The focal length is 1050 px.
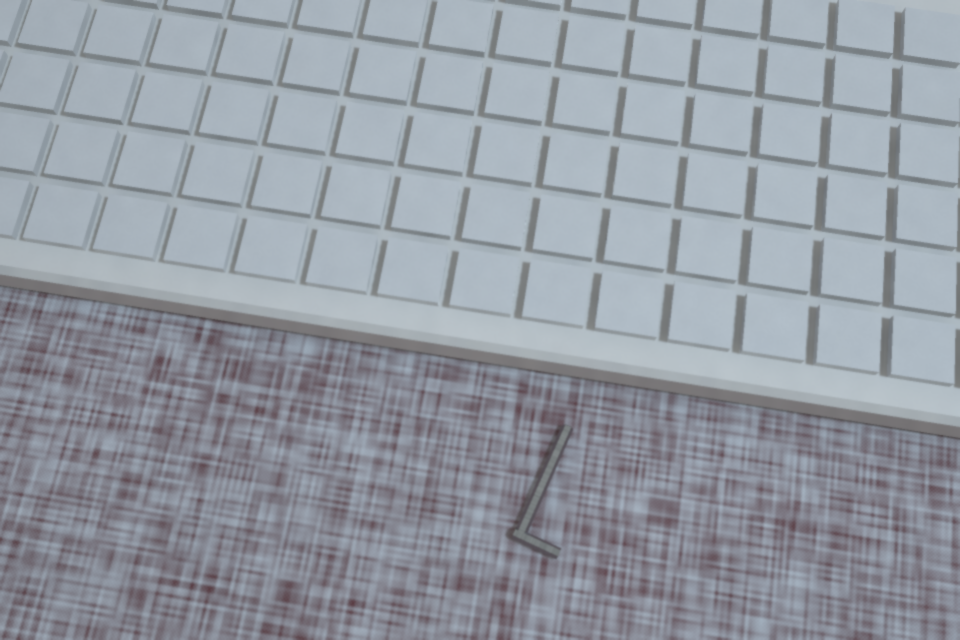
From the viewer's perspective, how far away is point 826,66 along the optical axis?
11.81 inches

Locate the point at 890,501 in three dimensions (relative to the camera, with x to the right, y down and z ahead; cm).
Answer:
(10.7, 4.7, 27.5)

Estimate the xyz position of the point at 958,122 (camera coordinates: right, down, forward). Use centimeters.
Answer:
(13.3, -5.5, 29.2)

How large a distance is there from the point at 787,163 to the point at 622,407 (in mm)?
82

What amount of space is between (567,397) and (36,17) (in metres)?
0.184

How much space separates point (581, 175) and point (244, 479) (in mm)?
120

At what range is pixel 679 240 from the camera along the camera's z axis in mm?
279

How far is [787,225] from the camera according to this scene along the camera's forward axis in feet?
0.930

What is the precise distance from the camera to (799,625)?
264 mm

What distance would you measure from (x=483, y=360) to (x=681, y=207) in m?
0.068

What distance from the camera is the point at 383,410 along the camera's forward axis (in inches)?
11.06

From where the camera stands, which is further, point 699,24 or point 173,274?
point 699,24

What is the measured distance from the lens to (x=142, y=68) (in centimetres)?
29.7

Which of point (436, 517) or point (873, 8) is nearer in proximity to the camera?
point (436, 517)

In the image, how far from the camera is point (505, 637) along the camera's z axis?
0.862 feet

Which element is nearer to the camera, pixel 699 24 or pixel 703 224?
pixel 703 224

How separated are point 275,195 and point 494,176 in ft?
0.193

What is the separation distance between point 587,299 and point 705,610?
0.084 metres

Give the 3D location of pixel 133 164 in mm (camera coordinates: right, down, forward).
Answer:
(-94, -42, 284)

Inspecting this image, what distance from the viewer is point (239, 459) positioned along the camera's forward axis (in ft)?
0.906

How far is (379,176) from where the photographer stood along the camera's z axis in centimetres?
28.4
